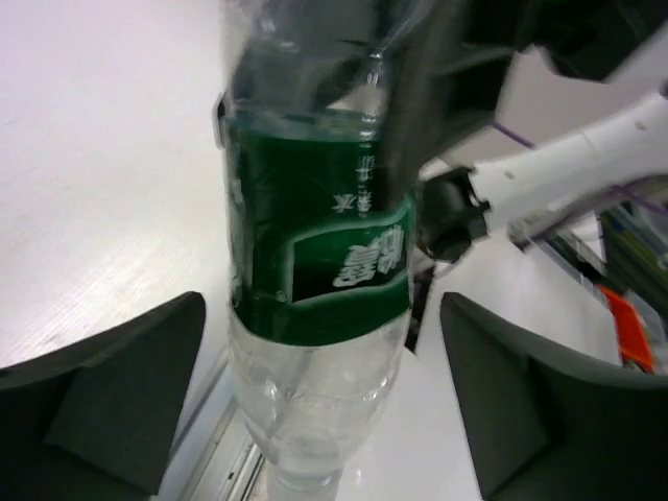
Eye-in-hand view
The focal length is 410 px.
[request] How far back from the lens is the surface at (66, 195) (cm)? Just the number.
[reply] 35.6
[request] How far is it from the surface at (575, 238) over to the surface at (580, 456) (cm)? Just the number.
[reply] 102.1
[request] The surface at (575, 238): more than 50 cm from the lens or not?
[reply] Yes.
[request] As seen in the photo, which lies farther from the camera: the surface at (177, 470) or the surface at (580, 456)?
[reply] surface at (177, 470)
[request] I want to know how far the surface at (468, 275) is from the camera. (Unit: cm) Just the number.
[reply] 64.4
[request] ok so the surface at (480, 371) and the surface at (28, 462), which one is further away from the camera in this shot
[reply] surface at (480, 371)
